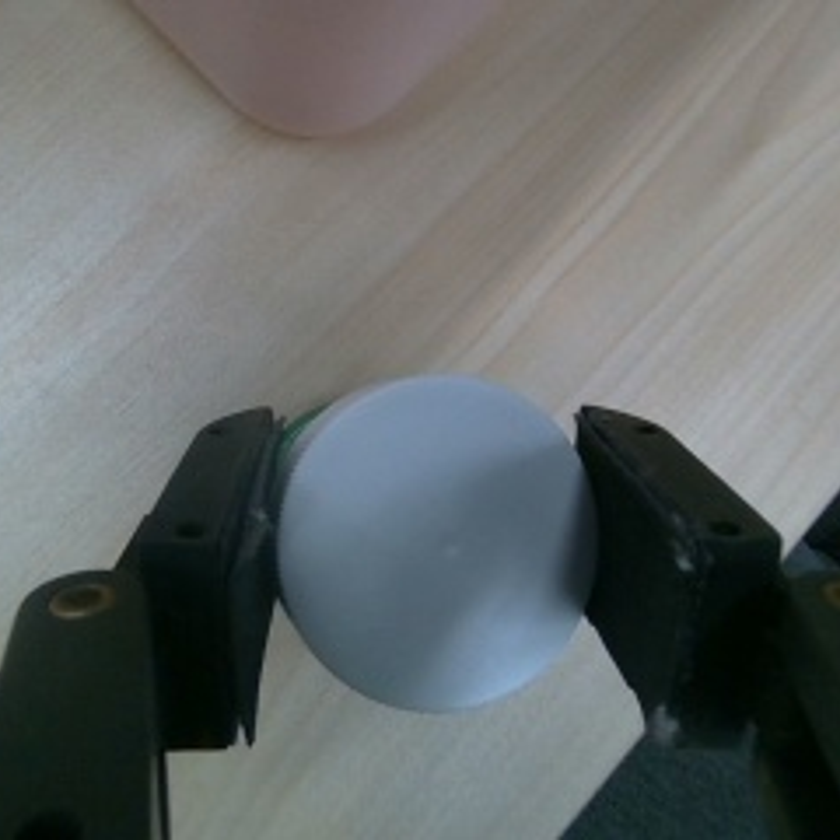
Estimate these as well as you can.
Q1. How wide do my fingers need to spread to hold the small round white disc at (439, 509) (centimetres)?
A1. 3.4cm, roughly.

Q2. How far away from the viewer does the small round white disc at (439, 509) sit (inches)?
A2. Roughly 3.0in from the viewpoint.

